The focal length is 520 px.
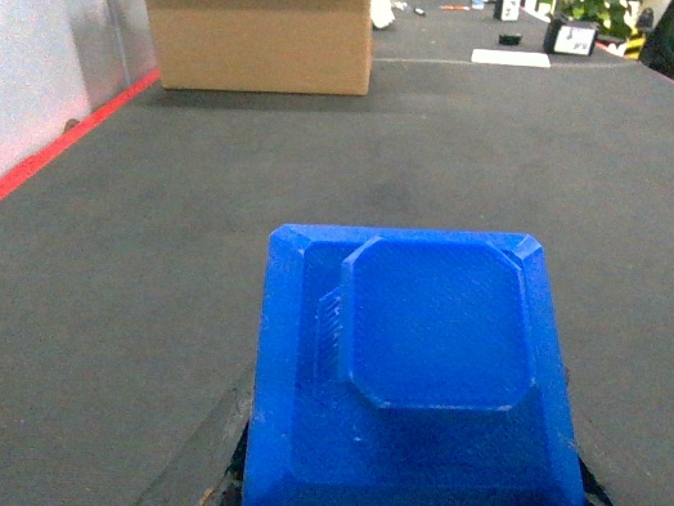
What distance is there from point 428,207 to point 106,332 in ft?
1.414

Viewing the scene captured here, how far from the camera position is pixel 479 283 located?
0.238 feet

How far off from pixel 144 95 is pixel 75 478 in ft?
3.173

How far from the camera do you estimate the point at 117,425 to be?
0.403 m

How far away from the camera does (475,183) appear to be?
783 millimetres

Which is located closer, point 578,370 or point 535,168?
point 578,370

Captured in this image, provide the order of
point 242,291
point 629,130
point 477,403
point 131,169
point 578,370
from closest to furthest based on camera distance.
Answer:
point 477,403 < point 578,370 < point 242,291 < point 131,169 < point 629,130

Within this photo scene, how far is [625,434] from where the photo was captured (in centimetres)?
39.3

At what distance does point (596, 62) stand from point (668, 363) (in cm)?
128.5

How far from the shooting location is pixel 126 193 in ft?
2.476

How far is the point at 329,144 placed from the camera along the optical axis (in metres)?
0.911

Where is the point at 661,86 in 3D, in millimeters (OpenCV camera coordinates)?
(791, -405, 1250)

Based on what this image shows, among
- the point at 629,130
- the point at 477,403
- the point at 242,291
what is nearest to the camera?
the point at 477,403

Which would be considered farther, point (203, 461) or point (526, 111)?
point (526, 111)

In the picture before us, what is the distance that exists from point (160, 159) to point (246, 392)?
0.848 m

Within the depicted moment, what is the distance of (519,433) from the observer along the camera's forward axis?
0.066 m

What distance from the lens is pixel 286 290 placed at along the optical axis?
7.3 centimetres

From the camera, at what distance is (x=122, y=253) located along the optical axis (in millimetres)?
616

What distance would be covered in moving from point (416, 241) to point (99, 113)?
1.135 metres

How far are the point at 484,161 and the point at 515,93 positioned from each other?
444 millimetres

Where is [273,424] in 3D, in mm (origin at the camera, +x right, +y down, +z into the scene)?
(-8, 22, 67)

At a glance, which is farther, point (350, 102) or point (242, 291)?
point (350, 102)

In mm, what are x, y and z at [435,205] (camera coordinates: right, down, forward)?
(137, -66, 723)
